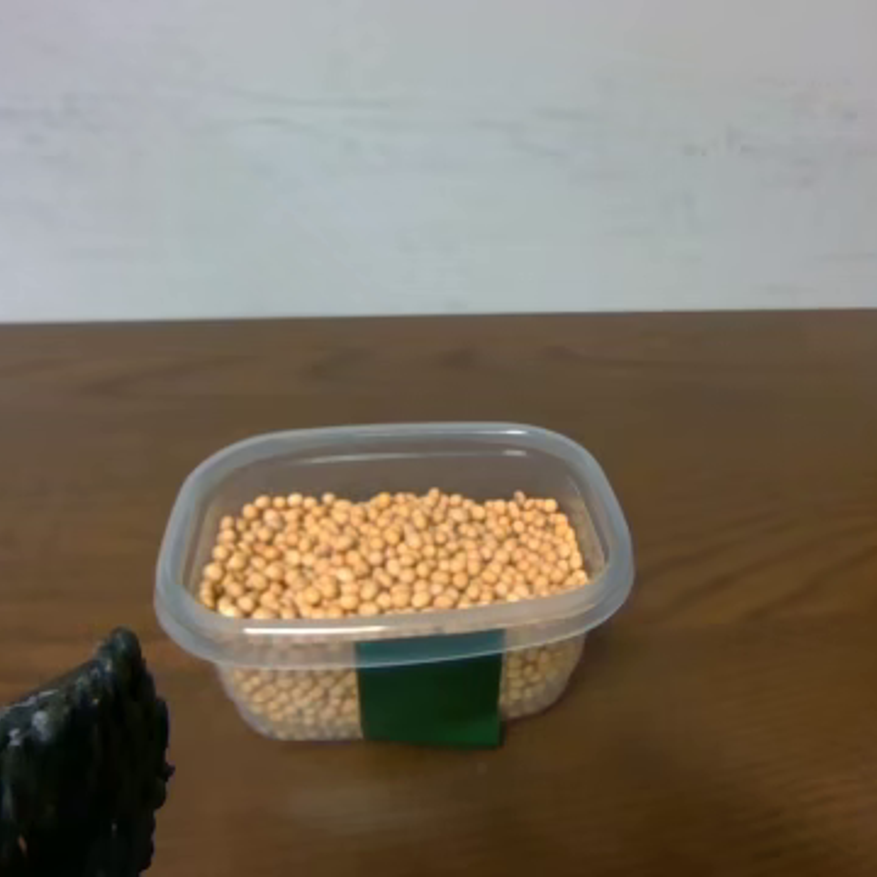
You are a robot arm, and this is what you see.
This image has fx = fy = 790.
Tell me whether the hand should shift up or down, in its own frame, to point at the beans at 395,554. down
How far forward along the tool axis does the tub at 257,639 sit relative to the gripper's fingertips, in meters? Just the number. 0.114
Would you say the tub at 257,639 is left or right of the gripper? left
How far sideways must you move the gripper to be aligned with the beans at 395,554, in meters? left 0.051
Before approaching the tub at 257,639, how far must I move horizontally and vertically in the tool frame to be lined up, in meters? left 0.084, down 0.081
